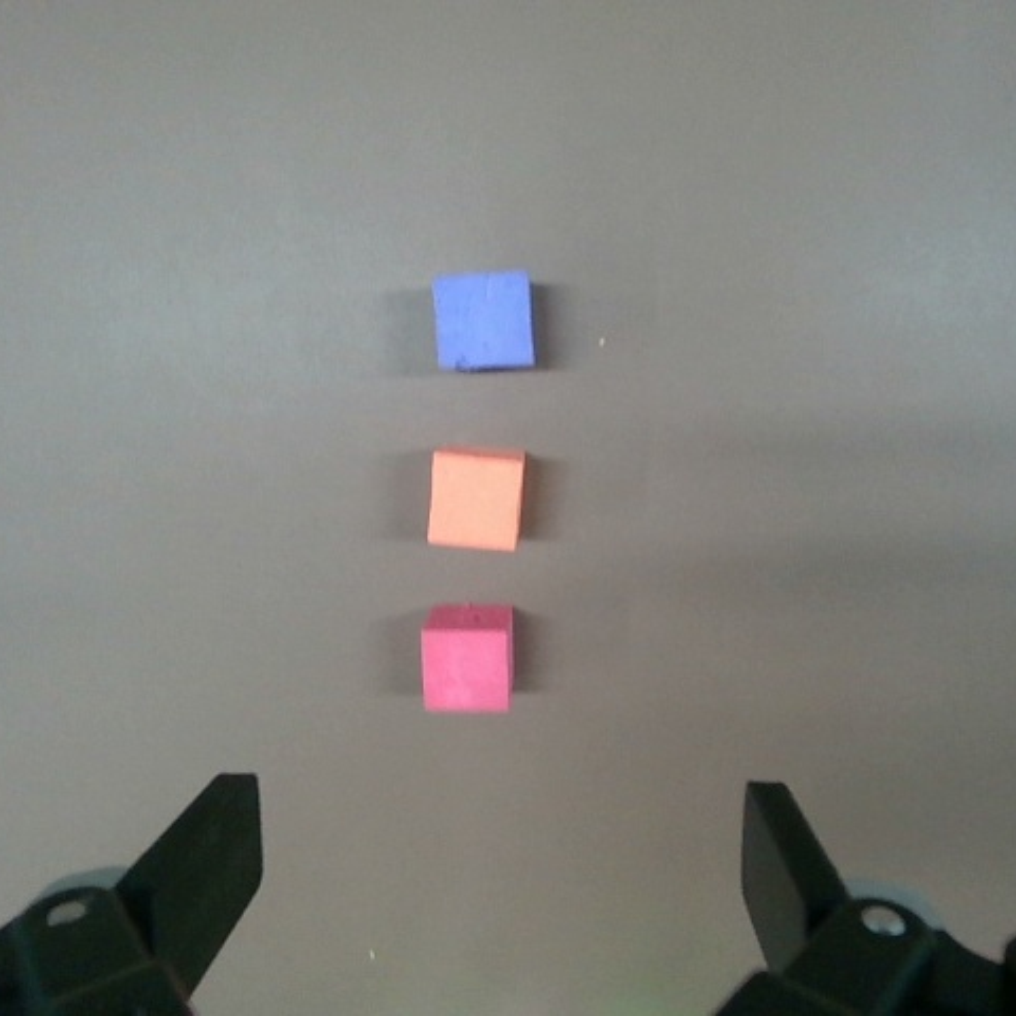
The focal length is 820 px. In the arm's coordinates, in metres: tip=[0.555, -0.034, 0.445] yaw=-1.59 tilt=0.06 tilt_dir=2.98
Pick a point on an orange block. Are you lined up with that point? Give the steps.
Orange block: pixel (479, 500)
Going straight down, the gripper lands at: (546, 514)
Error right in the image ≈ -0.044 m
Error up in the image ≈ 0.017 m
Image right, in the arm's axes = (cos(yaw), sin(yaw)) = (cos(-1.59), sin(-1.59)) = (-0.019, -1.000)
Image up, in the arm's axes = (-sin(yaw), cos(yaw)) = (1.000, -0.019)
Move = error right × image right + error up × image up = -0.044 × (-0.019, -1.000) + 0.017 × (1.000, -0.019) = (0.018, 0.044) m
Goal = tip + move = (0.555, -0.034) + (0.018, 0.044) = (0.573, 0.010) m
Distance to move = √(0.018² + 0.044²) = 0.048 m
Lined up (within 0.02 m)? 0.048 ≥ 0.02, so no
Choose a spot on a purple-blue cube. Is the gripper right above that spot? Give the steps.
Purple-blue cube: pixel (485, 322)
Going straight down, the gripper lands at: (546, 514)
Error right in the image ≈ -0.037 m
Error up in the image ≈ 0.134 m
Image right, in the arm's axes = (cos(yaw), sin(yaw)) = (cos(-1.59), sin(-1.59)) = (-0.019, -1.000)
Image up, in the arm's axes = (-sin(yaw), cos(yaw)) = (1.000, -0.019)
Move = error right × image right + error up × image up = -0.037 × (-0.019, -1.000) + 0.134 × (1.000, -0.019) = (0.135, 0.034) m
Goal = tip + move = (0.555, -0.034) + (0.135, 0.034) = (0.690, 0.000) m
Distance to move = √(0.135² + 0.034²) = 0.139 m
Lined up (within 0.02 m)? 0.139 ≥ 0.02, so no
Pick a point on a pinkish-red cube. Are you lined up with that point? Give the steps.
Pinkish-red cube: pixel (468, 659)
Going straight down, the gripper lands at: (546, 514)
Error right in the image ≈ -0.055 m
Error up in the image ≈ -0.093 m
Image right, in the arm's axes = (cos(yaw), sin(yaw)) = (cos(-1.59), sin(-1.59)) = (-0.019, -1.000)
Image up, in the arm's axes = (-sin(yaw), cos(yaw)) = (1.000, -0.019)
Move = error right × image right + error up × image up = -0.055 × (-0.019, -1.000) + (-0.093) × (1.000, -0.019) = (-0.092, 0.057) m
Goal = tip + move = (0.555, -0.034) + (-0.092, 0.057) = (0.463, 0.023) m
Distance to move = √((-0.092)² + 0.057²) = 0.108 m
Lined up (within 0.02 m)? 0.108 ≥ 0.02, so no
